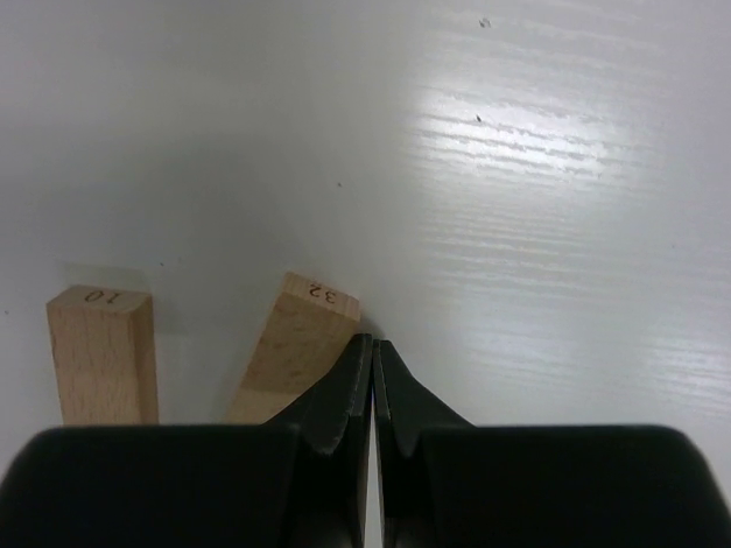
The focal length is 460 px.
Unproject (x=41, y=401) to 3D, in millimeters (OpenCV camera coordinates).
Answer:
(-112, 44, 159)

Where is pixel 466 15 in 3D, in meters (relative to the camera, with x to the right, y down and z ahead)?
(0.026, -0.066, 0.117)

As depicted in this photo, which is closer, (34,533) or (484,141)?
(34,533)

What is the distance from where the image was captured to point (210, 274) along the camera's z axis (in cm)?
14.2

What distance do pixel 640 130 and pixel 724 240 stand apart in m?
0.047

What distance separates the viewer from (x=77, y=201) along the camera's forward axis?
13.4cm

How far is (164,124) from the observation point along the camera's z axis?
0.414 ft

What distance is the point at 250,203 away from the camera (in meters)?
0.134

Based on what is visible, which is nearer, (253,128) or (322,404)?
(322,404)

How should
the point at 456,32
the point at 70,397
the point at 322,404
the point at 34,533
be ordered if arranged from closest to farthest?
the point at 34,533 < the point at 322,404 < the point at 456,32 < the point at 70,397

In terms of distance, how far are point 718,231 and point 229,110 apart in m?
0.150

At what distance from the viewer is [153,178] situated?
131 mm

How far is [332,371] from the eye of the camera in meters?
0.108

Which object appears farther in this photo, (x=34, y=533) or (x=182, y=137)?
(x=182, y=137)

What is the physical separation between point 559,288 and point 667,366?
2.07 inches

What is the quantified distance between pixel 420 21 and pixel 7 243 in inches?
5.29

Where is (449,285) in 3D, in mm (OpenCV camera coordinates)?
(26, 4, 144)

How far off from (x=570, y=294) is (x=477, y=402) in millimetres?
49

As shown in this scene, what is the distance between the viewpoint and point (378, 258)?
5.52 inches

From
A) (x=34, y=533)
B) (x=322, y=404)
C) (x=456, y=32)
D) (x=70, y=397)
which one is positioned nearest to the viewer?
(x=34, y=533)

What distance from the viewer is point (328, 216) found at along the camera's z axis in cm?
13.6

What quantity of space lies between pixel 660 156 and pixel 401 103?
7.6 cm

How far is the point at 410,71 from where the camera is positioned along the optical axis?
0.121 m
